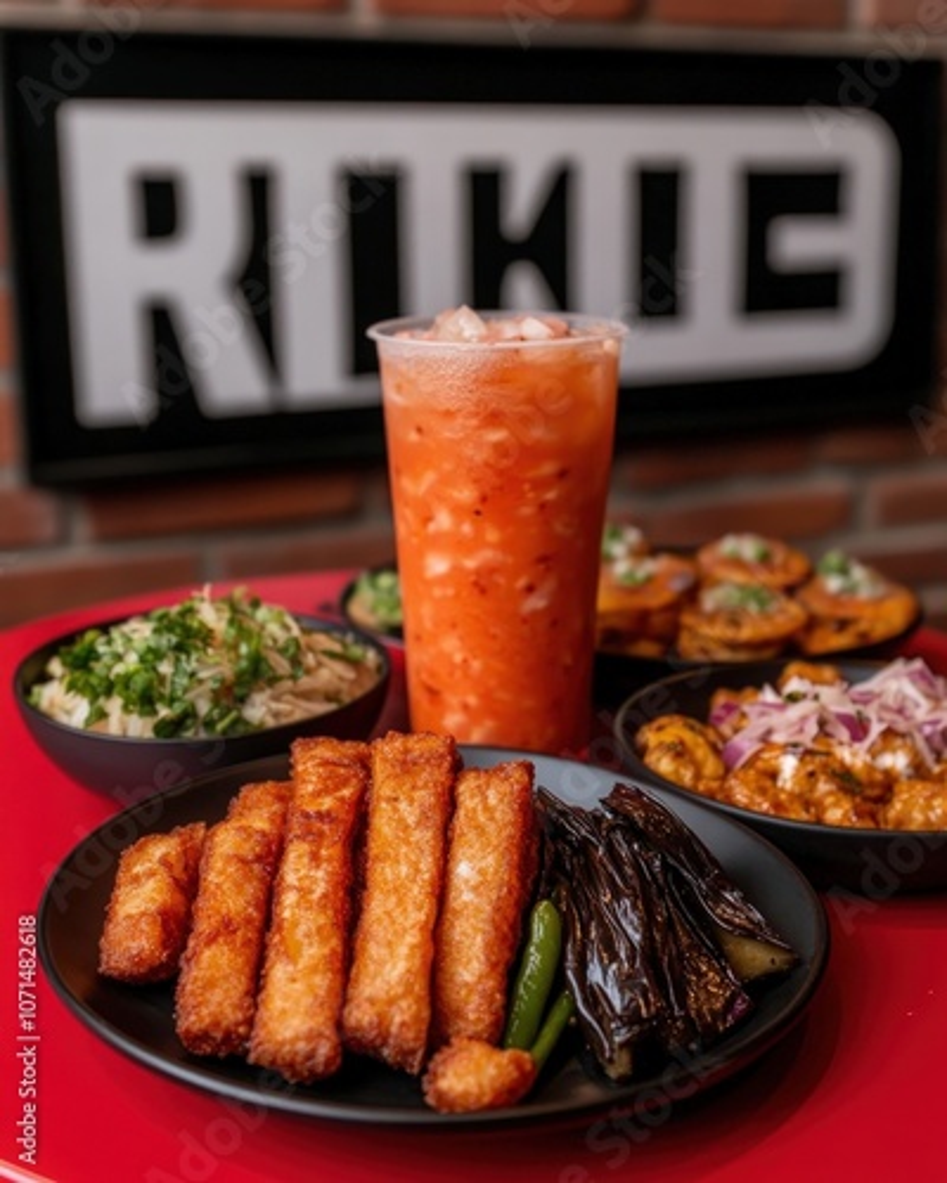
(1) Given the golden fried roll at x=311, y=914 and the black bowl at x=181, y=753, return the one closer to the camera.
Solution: golden fried roll
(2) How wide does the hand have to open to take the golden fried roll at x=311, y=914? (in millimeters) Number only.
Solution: 24
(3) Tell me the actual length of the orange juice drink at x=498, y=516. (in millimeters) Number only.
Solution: 172
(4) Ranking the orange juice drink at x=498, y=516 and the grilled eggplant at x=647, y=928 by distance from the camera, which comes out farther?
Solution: orange juice drink
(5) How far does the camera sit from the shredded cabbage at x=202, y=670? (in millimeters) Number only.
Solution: 937
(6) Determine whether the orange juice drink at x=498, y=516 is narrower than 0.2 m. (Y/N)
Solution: Y.
